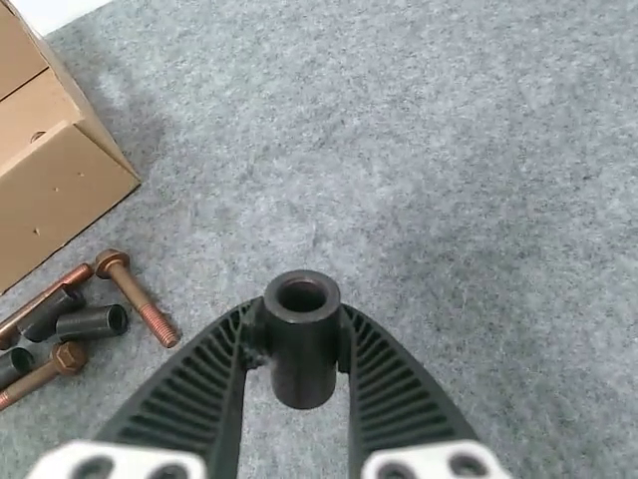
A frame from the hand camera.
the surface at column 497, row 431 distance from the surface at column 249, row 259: 15.6 cm
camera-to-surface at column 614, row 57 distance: 26.6 cm
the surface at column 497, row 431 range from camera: 20.0 cm
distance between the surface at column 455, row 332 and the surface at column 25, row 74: 40.2 cm
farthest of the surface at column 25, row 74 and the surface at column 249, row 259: the surface at column 25, row 74
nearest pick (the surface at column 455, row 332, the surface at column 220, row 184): the surface at column 455, row 332
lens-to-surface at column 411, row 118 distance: 28.1 cm
